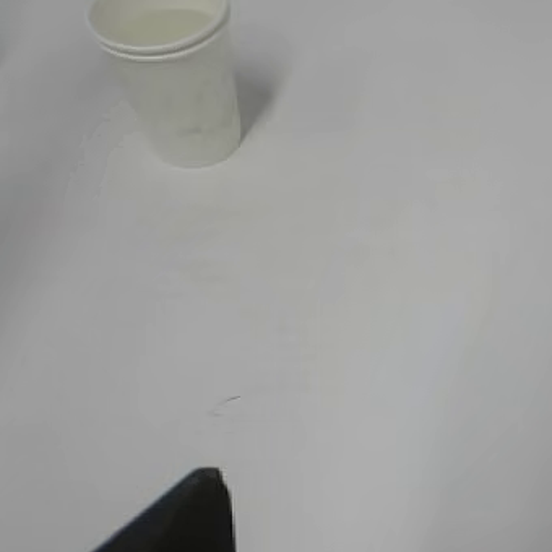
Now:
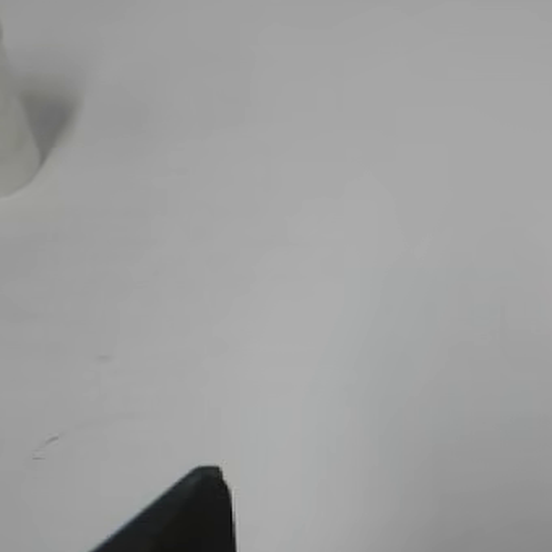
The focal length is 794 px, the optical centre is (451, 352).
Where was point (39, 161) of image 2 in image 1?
[240, 137]
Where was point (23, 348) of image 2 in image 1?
[209, 310]
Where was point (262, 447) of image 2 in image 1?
[415, 436]
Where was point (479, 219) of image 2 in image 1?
out of view
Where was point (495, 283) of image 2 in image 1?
out of view
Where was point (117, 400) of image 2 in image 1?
[288, 370]
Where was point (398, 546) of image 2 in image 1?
out of view
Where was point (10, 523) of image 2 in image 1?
[182, 470]
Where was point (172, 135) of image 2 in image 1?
[362, 126]
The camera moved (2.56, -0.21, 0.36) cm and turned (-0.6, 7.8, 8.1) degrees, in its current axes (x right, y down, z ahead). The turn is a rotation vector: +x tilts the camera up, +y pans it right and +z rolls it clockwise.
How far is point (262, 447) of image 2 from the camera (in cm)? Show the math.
Match in image 1: (415, 436)
Lens distortion: small
With the camera's turn undone = (415, 436) rotated by (0.6, -7.8, -8.1) degrees = (318, 441)
Disparity in x = 318 - 262 = 56 px
Pixels from centre = 318 - 451 = -133 px
Depth = (focal length × move right - pixels from centre × move ahead) / disparity = (794 × 2.56 - (-133) × 0.36) / 56 = (2032.64 - (-47.88)) / 56 = 2080.52 / 56 = 37.2 cm
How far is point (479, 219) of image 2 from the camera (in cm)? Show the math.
Match in image 1: out of view, so can't triangulate
Estimated depth ≈ 46.7 cm
